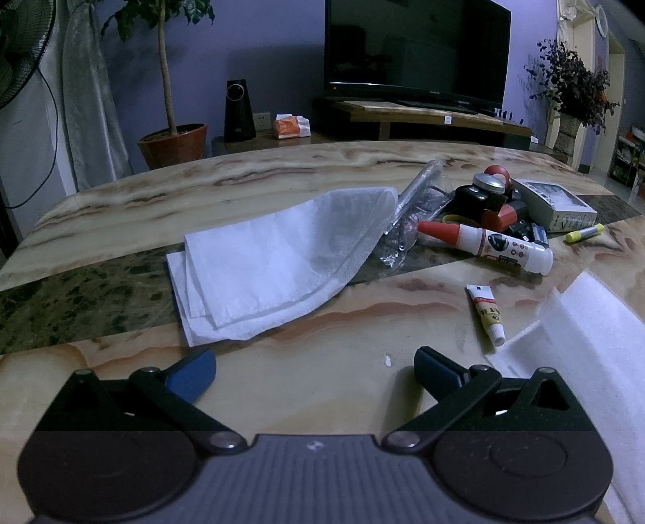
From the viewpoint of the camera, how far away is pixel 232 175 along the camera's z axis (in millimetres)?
394

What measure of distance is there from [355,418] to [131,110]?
1441 mm

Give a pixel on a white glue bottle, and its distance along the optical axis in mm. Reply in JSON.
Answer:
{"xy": [490, 241], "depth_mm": 222}

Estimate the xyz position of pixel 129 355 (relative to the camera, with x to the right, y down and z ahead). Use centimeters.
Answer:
(-11.7, 5.5, 15.1)

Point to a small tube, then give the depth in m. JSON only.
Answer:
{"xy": [488, 313], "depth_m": 0.174}

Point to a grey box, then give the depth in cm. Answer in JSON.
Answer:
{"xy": [555, 204], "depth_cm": 27.7}

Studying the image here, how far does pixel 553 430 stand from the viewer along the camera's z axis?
49 mm

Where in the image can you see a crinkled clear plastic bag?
(408,212)

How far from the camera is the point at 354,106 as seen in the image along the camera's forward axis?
100.9 cm

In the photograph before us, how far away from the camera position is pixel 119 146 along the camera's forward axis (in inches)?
33.59

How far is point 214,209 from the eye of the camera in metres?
0.31

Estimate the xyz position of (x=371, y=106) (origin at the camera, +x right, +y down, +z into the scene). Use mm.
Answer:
(181, -573, 1007)

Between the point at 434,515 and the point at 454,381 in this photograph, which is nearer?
the point at 434,515

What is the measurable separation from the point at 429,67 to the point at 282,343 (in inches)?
56.28

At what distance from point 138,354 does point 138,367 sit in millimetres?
10

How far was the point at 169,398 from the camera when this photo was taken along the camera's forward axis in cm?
7.5

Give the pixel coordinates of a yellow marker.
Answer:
(584, 233)

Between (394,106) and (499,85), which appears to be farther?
(499,85)

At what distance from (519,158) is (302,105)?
102.1 cm

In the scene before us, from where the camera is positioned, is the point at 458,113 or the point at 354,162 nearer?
the point at 354,162

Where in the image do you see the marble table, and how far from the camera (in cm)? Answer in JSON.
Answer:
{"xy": [116, 192], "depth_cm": 37.7}

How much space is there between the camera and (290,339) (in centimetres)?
16.8

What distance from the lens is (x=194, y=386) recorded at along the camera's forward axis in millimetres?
117
